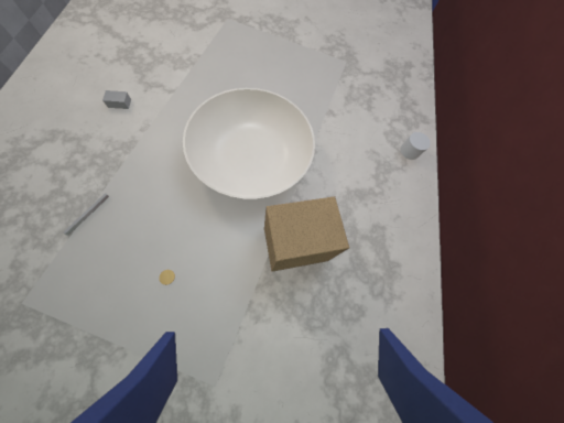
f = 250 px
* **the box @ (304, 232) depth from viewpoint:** 27.7 cm
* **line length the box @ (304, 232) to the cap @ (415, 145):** 26.8 cm
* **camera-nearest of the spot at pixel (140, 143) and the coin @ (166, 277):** The coin @ (166, 277)
